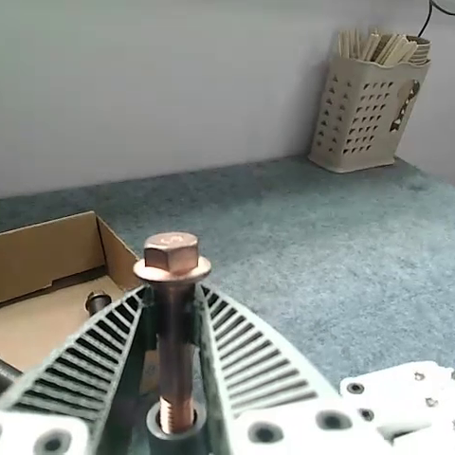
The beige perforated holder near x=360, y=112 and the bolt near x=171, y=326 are 576 millimetres apart.
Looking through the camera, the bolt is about 119 millimetres away.
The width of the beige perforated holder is 141 millimetres.
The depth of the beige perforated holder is 603 millimetres.
